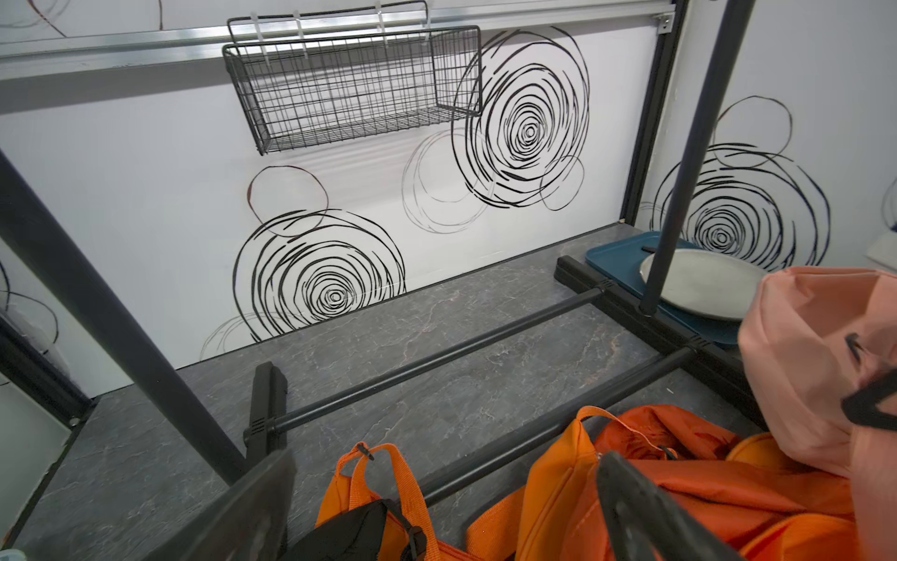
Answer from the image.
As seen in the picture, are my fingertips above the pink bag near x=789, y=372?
no
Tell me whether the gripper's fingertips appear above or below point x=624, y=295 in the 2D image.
below
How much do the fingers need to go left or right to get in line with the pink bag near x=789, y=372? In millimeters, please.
267mm right
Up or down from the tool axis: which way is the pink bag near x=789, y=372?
down
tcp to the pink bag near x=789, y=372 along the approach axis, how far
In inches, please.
4.9in
